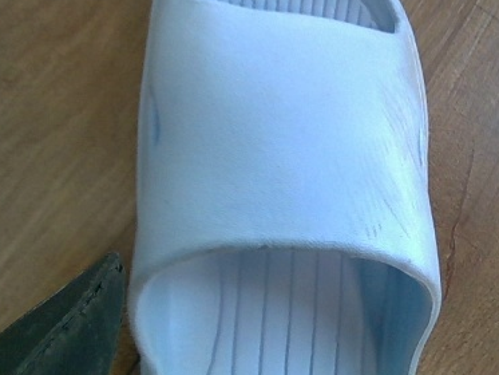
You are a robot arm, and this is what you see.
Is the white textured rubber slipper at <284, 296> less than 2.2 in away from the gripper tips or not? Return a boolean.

False

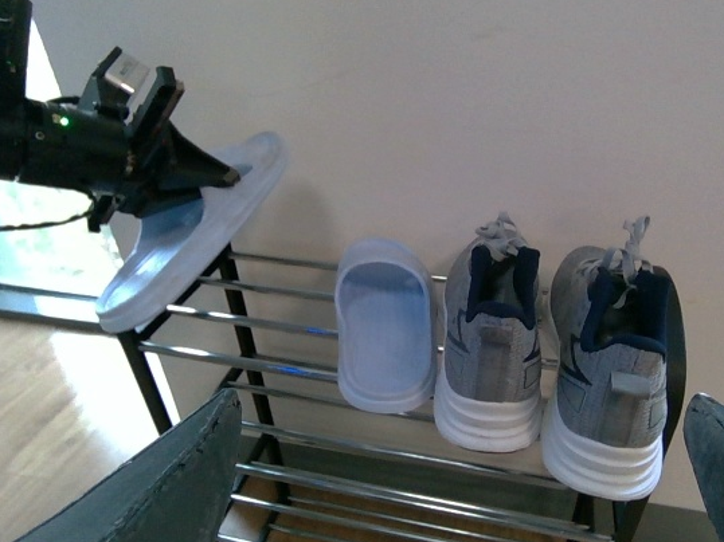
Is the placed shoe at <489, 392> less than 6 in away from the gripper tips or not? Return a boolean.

False

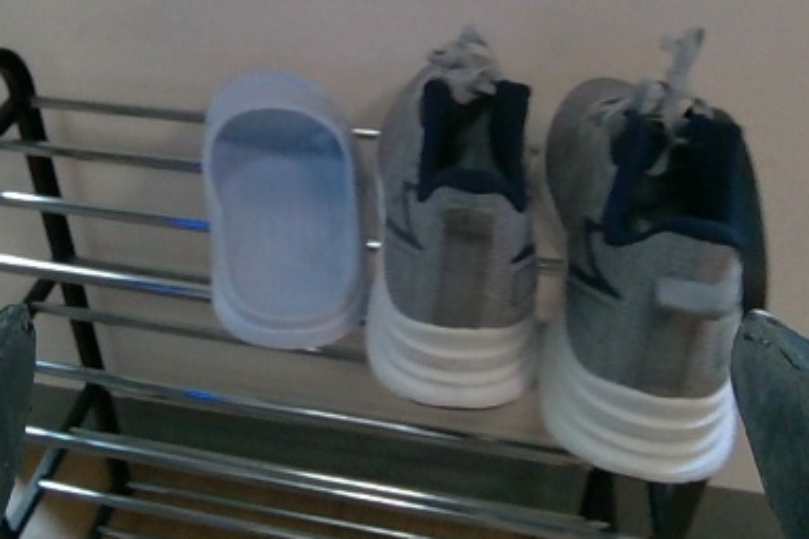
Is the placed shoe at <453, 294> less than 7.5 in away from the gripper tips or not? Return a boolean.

False

